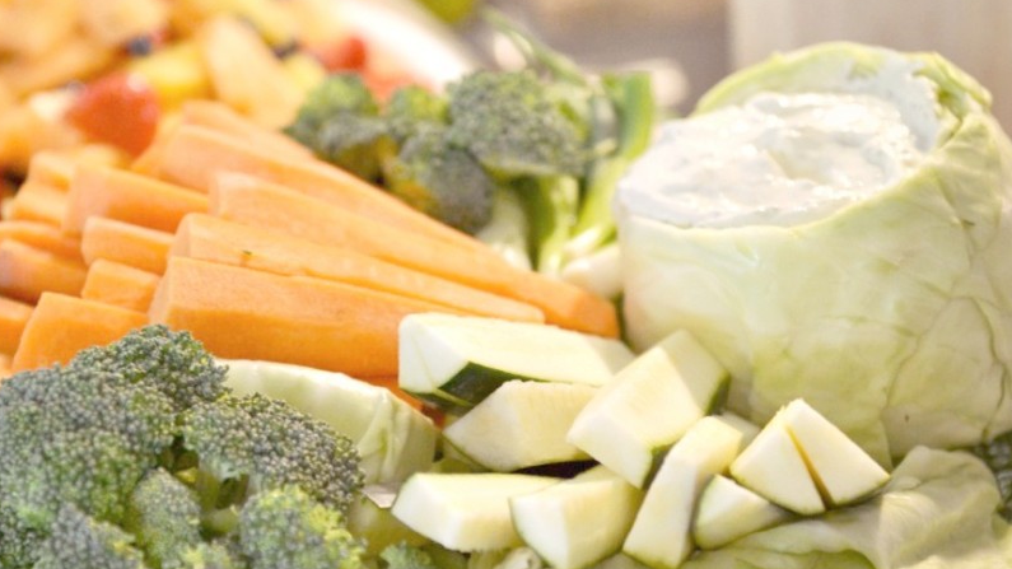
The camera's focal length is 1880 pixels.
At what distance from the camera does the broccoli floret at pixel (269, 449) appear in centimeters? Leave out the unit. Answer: 55
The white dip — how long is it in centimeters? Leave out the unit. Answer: 11
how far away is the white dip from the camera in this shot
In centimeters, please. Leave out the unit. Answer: 63
